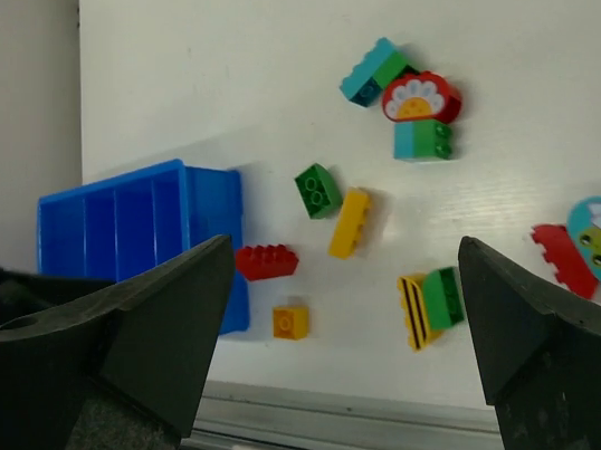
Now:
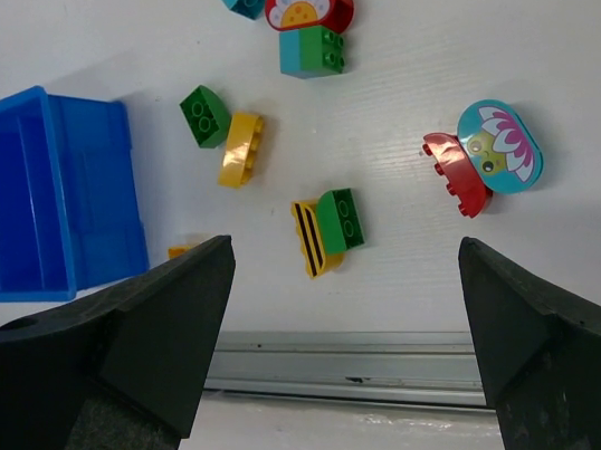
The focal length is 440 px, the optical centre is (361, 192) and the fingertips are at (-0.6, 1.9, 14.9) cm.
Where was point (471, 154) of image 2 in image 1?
[581, 246]
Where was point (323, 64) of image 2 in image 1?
[434, 152]
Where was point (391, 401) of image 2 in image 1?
out of view
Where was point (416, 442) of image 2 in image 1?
out of view
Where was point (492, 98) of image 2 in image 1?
out of view
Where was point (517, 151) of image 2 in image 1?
out of view
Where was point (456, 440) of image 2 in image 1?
out of view
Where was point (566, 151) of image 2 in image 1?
out of view
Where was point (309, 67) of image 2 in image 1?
[421, 155]
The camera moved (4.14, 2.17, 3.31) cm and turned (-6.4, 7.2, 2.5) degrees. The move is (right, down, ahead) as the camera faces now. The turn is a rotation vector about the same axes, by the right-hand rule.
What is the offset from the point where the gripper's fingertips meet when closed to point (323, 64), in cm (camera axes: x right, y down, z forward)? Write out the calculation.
Match in image 1: (434, 152)
Lens distortion: small
Without the rotation = (434, 152) rotated by (6.4, -7.2, -2.5) degrees = (376, 101)
Parallax in x = 376 − 323 = 53 px
Pixels from centre = 376 − 361 = 15 px
Depth = (focal length × move right − pixels from centre × move ahead) / parallax = (440 × 4.14 − 15 × 3.31) / 53 = (1821.6 − 49.65) / 53 = 1771.95 / 53 = 33.4 cm
Right of the camera = (x − centre x) × depth / focal length = (323 − 361) × 33.4 / 440 = -2.9 cm
Down from the camera = (y − centre y) × depth / focal length = (64 − 192) × 33.4 / 440 = -9.7 cm
Offset = (right, down, depth) − fingertips = (-2.9, -9.7, 33.4) − (-0.6, 1.9, 14.9) = (-2.3, -11.6, 18.5) cm
Between the fingers? no
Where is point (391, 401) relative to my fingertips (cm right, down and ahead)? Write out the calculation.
Match in image 1: out of view, so can't triangulate
Depth by eye ≈ 36.6 cm
Right of the camera ≈ 2.5 cm
Down from the camera ≈ 17.6 cm
Offset = (right, down, depth) − fingertips = (2.5, 17.6, 36.6) − (-0.6, 1.9, 14.9) = (3.1, 15.7, 21.7) cm
Between the fingers? no
